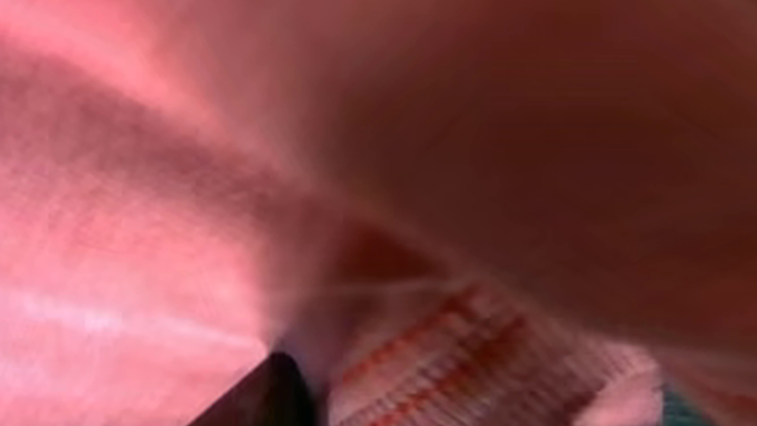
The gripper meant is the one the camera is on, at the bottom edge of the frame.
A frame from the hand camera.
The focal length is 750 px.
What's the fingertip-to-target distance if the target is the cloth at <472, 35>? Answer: 4.9 cm
